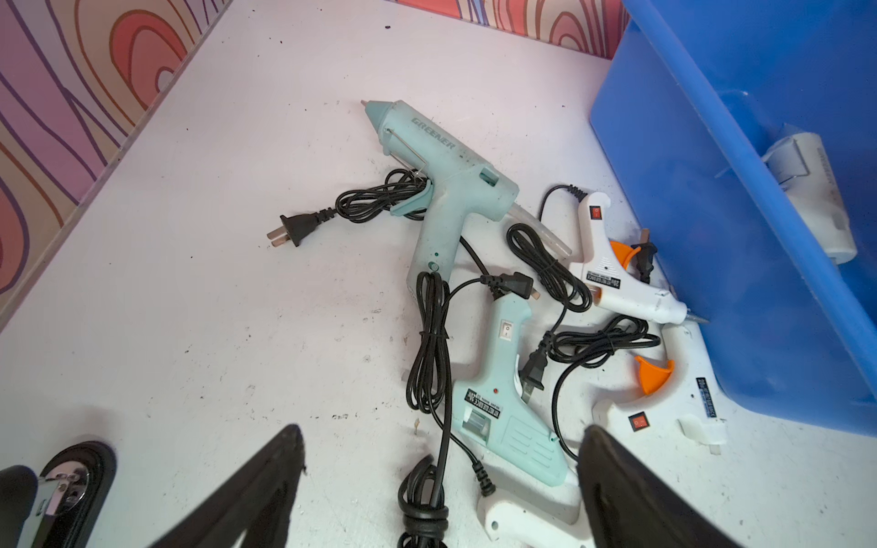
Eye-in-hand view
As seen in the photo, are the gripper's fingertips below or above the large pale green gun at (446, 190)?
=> below
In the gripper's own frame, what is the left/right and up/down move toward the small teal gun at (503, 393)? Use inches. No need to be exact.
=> right by 2 in, then down by 4 in
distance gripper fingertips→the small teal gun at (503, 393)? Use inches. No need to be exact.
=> 6 in
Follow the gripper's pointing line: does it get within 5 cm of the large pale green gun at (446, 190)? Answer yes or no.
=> yes
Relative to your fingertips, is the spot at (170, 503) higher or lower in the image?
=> lower
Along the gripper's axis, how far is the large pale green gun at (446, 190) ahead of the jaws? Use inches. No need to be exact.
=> 8 in
